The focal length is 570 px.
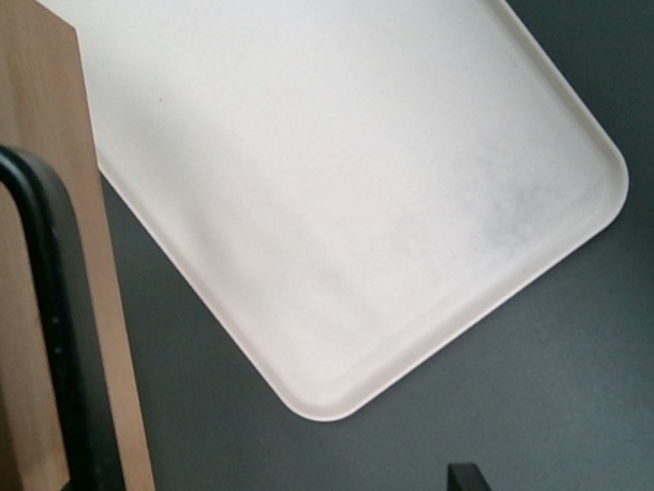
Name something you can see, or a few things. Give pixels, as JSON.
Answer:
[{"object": "black wire bar handle", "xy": [71, 340]}]

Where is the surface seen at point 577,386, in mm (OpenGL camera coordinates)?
(167, -94, -375)

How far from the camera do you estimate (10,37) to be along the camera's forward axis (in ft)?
0.586

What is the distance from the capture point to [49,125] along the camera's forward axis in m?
0.193

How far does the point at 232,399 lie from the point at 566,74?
0.307 m

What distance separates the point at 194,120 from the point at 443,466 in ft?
0.954

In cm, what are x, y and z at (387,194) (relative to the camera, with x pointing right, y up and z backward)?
(4.0, 3.3, -37.6)

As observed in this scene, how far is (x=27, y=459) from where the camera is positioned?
0.482 feet

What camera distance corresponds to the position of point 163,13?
37.8 centimetres

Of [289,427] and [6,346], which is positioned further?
[289,427]

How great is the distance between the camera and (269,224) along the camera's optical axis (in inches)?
15.01

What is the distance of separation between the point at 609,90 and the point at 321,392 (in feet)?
0.883

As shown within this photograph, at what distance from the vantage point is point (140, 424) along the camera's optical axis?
0.217m

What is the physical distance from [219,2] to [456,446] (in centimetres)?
33.7

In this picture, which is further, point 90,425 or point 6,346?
point 6,346

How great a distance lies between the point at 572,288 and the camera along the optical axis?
37.2 cm

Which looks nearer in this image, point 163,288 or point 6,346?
point 6,346

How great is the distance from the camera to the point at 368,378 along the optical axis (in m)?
0.381
